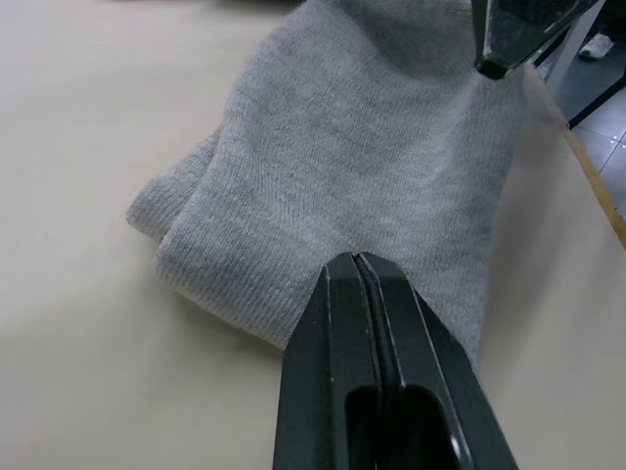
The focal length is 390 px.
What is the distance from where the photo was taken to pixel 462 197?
10.7cm

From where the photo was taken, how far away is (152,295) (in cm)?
9.6

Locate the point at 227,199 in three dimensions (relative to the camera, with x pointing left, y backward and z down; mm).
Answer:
(21, -93, -8)

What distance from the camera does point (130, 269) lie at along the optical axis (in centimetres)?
10.1

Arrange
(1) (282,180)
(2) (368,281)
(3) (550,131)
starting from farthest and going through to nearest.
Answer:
(3) (550,131) → (1) (282,180) → (2) (368,281)

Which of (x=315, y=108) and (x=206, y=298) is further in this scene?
(x=315, y=108)

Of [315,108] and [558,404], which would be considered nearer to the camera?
[558,404]

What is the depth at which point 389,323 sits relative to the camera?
2.59 inches

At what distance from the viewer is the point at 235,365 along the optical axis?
0.087 m

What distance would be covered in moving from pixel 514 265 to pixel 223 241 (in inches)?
3.09

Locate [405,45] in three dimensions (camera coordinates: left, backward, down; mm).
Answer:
(-34, -140, -69)

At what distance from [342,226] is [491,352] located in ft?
0.159

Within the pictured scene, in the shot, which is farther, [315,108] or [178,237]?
[315,108]

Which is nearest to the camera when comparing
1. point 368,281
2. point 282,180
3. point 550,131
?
point 368,281

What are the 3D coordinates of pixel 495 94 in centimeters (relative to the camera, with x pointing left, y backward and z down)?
(-5.8, -12.1, -4.4)

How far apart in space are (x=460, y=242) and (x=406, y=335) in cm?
4.7

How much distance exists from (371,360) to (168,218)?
6.0cm

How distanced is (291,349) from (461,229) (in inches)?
2.37

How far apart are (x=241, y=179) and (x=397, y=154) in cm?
5.3

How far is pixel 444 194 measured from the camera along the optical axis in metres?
0.108

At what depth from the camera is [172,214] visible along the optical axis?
93 mm

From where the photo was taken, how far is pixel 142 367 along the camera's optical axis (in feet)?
0.290

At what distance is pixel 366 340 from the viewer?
64 millimetres
